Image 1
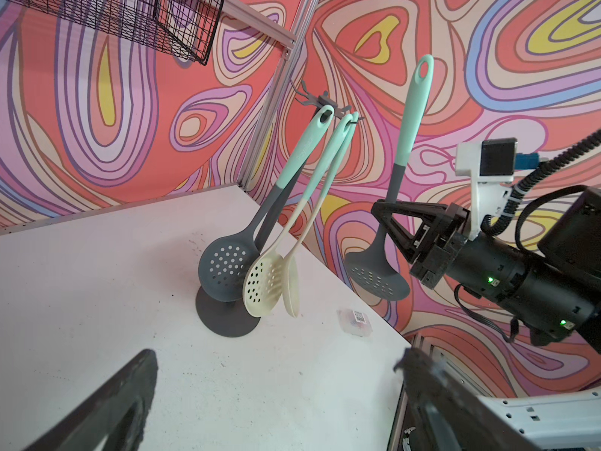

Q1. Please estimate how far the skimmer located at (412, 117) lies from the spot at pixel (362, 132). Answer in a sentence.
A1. The vector from the skimmer located at (412, 117) to the spot at pixel (362, 132) has a length of 16.9 inches.

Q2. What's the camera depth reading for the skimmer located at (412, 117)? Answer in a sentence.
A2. The depth at the skimmer located at (412, 117) is 11.6 inches.

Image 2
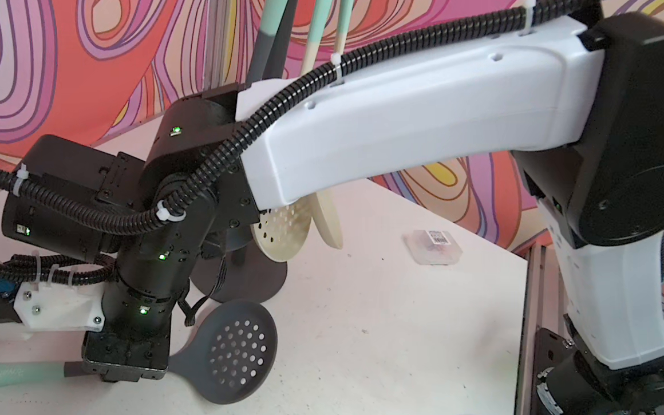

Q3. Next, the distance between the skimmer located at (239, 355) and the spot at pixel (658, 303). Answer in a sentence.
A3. The direct distance between the skimmer located at (239, 355) and the spot at pixel (658, 303) works out to 14.4 inches.

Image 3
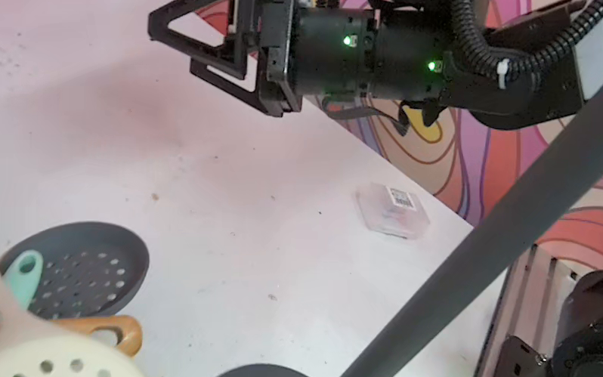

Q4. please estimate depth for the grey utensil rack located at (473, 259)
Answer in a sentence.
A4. From where the picture was taken, the grey utensil rack located at (473, 259) is about 7.8 inches away.

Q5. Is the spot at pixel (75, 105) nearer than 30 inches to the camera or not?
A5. yep

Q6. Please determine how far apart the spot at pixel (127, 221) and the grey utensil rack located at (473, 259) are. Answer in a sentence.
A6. Taking depth into account, the spot at pixel (127, 221) and the grey utensil rack located at (473, 259) are 12.0 inches apart.

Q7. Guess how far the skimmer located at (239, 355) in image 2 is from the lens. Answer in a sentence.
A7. Seen from the camera, the skimmer located at (239, 355) in image 2 lies at a depth of 15.2 inches.

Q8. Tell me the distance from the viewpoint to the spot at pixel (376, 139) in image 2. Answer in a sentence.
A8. Measured from the camera, the spot at pixel (376, 139) in image 2 is 8.6 inches away.

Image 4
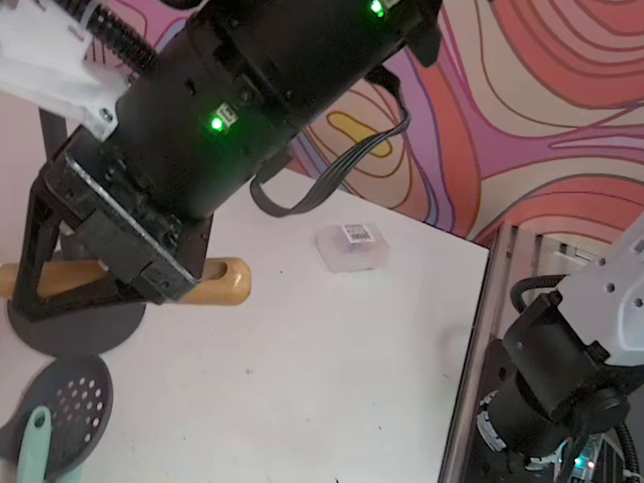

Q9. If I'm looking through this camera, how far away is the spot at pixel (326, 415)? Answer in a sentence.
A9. The distance between the camera and the spot at pixel (326, 415) comes out to 19.3 inches.

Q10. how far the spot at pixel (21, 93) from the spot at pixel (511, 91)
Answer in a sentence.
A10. Going straight from the spot at pixel (21, 93) to the spot at pixel (511, 91) covers 23.5 inches.

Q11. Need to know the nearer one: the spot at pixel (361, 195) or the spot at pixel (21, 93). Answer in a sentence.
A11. Between the spot at pixel (361, 195) and the spot at pixel (21, 93), the one closer to the camera is the spot at pixel (21, 93).

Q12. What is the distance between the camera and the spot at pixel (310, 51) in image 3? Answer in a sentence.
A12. The spot at pixel (310, 51) in image 3 is at a depth of 14.4 inches.

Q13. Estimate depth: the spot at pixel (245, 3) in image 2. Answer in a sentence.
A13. The camera sees the spot at pixel (245, 3) in image 2 at a depth of 31.3 inches.

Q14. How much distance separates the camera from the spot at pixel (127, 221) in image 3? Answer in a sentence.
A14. The distance from the camera to the spot at pixel (127, 221) in image 3 is 16.4 inches.

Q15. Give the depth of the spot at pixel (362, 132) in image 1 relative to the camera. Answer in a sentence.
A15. The spot at pixel (362, 132) in image 1 is at a depth of 27.7 inches.

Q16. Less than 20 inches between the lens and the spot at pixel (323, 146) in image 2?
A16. yep

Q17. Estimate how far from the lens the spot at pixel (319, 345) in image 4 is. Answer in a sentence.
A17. In camera coordinates, the spot at pixel (319, 345) in image 4 has a depth of 21.6 inches.

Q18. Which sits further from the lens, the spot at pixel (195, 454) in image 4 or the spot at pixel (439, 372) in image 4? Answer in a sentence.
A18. Of the spot at pixel (439, 372) in image 4 and the spot at pixel (195, 454) in image 4, the one farther from the camera is the spot at pixel (439, 372) in image 4.

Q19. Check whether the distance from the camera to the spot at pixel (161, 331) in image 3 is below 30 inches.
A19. yep

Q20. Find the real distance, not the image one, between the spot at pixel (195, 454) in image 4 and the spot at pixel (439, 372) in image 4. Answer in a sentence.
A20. The actual distance between the spot at pixel (195, 454) in image 4 and the spot at pixel (439, 372) in image 4 is close to 10.4 inches.

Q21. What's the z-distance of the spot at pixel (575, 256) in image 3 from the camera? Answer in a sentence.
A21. The spot at pixel (575, 256) in image 3 sits 27.2 inches from the camera.

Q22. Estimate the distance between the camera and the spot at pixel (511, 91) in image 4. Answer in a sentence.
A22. Measured from the camera, the spot at pixel (511, 91) in image 4 is 27.2 inches away.

